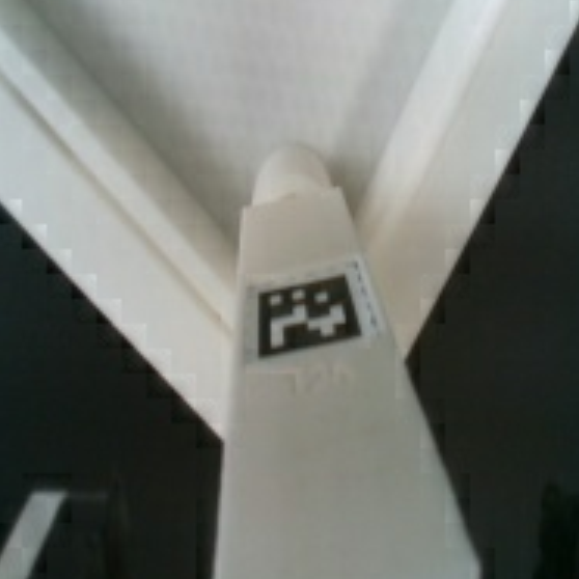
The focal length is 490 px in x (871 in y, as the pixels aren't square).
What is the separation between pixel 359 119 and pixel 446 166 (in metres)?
0.037

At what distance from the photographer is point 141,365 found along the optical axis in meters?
0.209

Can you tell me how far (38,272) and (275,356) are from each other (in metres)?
0.144

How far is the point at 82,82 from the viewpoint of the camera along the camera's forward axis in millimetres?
175

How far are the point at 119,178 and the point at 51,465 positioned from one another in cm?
9.4

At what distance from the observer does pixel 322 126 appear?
0.186 meters

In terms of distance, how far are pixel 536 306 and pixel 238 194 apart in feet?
0.418

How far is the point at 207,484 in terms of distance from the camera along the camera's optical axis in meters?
0.221

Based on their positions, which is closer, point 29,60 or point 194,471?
point 29,60

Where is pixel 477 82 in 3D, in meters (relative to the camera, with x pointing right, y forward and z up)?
(0.061, 0.157, 0.038)

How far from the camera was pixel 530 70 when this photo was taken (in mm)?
156

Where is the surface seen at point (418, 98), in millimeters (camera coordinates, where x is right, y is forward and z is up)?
(47, 176, 39)

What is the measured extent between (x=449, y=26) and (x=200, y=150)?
0.095 meters

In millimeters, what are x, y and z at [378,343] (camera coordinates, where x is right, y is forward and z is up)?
(17, 96, -6)

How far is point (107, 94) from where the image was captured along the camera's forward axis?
0.601 feet

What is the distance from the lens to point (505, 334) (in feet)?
0.683

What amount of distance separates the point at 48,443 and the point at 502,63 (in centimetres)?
19.8

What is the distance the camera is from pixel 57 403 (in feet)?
0.694

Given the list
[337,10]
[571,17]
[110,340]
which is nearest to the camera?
[571,17]

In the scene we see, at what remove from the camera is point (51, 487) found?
22.0 cm

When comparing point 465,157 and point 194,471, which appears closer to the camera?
point 465,157

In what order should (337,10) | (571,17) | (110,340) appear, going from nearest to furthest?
(571,17) → (337,10) → (110,340)

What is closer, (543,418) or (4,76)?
(4,76)
